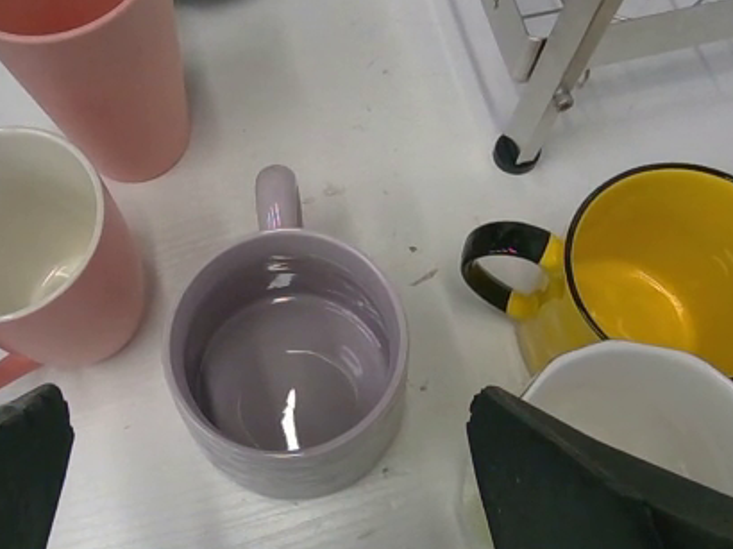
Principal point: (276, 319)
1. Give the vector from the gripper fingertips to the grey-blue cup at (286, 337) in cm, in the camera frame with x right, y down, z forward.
(0.7, -0.9, 18.5)
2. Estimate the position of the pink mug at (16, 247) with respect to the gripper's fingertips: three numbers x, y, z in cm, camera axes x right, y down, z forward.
(-11.9, -5.1, 17.4)
